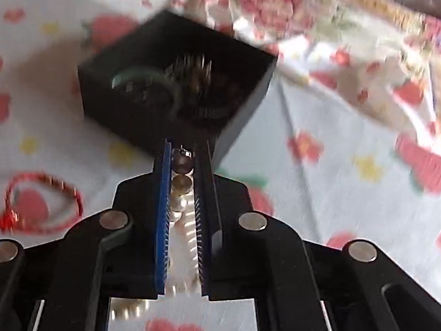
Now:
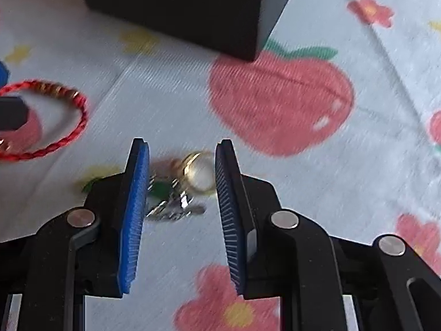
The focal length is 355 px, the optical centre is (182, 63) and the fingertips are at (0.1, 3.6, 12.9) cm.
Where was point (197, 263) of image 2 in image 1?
[148, 317]
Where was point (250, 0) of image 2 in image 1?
[205, 149]
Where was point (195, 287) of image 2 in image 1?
[144, 330]
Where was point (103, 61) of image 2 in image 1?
[94, 166]
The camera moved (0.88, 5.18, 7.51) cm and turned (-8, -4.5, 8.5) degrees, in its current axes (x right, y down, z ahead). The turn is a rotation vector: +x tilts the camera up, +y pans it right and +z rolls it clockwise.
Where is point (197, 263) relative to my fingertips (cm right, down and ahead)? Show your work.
In image 1: (148, 317)
Lens distortion: too large to triangulate
Depth ≈ 12.4 cm
Right of the camera ≈ 0.6 cm
Down from the camera ≈ 7.9 cm
Offset = (right, down, depth) - fingertips = (0.6, 7.9, 12.4) - (0.1, 3.6, 12.9) = (0.5, 4.3, -0.5) cm
Between the fingers? no
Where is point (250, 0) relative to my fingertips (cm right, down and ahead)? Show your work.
In image 1: (205, 149)
Lens distortion: small
Corrected for the turn = (205, 149) rotated by (8, 4.5, -8.5) degrees = (241, 92)
Parallax in y = 92 - 0 = 92 px
Pixels from centre = 92 - 63 = 29 px
Depth = (focal length * move down - pixels from centre * move ahead) / parallax = (355 * 5.18 - 29 * 7.51) / 92 = (1838.9 - 217.79) / 92 = 1621.11 / 92 = 17.6 cm
Right of the camera = (x - centre x) * depth / focal length = (250 - 182) * 17.6 / 355 = 3.4 cm
Down from the camera = (y - centre y) * depth / focal length = (0 - 63) * 17.6 / 355 = -3.1 cm
Offset = (right, down, depth) - fingertips = (3.4, -3.1, 17.6) - (0.1, 3.6, 12.9) = (3.3, -6.7, 4.7) cm
Between the fingers? no
